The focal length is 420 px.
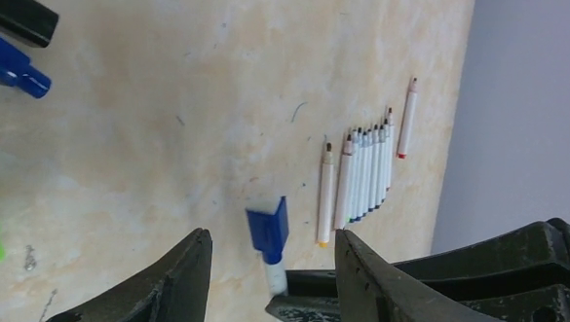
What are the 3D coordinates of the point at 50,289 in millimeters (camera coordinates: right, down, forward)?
(-98, 54, 168)

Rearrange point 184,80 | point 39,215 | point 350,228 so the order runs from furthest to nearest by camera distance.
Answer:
1. point 350,228
2. point 184,80
3. point 39,215

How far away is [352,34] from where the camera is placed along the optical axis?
33.6 centimetres

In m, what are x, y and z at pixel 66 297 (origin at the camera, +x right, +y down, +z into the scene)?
(-0.095, 0.059, 0.175)

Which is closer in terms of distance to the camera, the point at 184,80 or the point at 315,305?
the point at 315,305

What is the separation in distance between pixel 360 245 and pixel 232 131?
137 mm

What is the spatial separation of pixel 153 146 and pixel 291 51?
119 mm

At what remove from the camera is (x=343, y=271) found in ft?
0.411

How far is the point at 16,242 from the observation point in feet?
0.506

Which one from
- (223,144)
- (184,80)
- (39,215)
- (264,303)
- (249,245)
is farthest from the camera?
(264,303)

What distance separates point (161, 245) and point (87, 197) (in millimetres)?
52

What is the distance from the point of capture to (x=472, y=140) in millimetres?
683

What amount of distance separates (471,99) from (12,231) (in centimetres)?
66.6

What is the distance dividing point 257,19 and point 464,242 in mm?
613

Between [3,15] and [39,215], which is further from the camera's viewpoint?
[39,215]

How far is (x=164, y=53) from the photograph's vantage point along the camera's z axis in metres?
0.195

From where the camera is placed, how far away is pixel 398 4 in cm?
39.3

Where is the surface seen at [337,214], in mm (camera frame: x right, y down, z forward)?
(46, 47, 370)

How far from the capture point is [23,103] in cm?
14.9

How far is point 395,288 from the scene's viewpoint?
0.091 meters

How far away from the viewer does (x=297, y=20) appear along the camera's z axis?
274 mm

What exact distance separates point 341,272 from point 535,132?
619 millimetres

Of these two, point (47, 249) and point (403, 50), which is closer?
point (47, 249)
